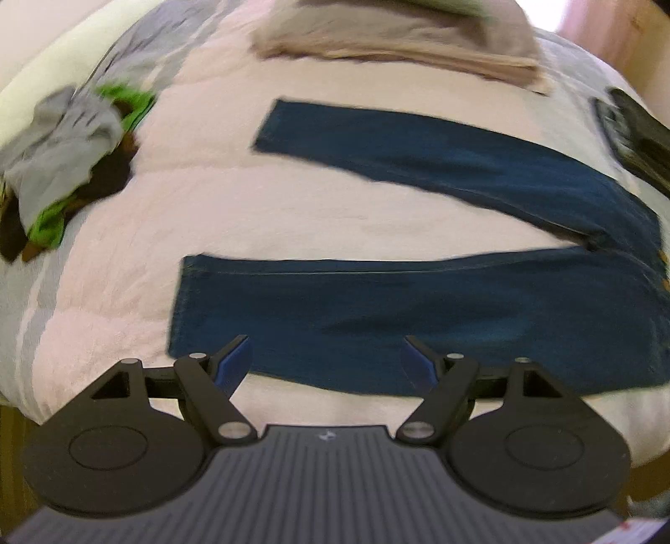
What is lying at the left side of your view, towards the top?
A pile of crumpled clothes
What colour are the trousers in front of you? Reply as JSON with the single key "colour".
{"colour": "dark blue"}
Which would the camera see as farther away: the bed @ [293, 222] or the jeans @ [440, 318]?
The bed.
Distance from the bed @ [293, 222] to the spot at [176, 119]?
~0.377 m.
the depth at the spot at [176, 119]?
~0.527 m.
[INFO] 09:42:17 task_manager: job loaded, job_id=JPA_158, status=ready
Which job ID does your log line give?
JPA_158
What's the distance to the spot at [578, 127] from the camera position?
~0.537 m.
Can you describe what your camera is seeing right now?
My gripper is in front of a bed with a pair of jeans laid out on it, a pile of crumpled clothes on the left and a pillow at the far end.
